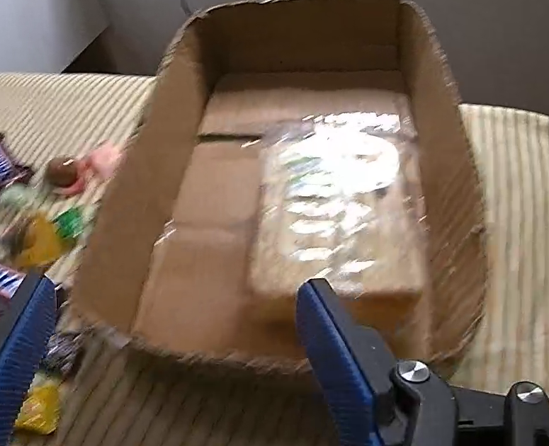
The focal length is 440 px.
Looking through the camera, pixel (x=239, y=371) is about 158 mm away.
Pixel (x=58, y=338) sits 215 mm from the camera.
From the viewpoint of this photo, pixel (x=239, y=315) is 224 mm away.
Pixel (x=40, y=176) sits 302 mm from the camera.
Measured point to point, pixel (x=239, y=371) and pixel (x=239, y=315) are 66 mm apart.
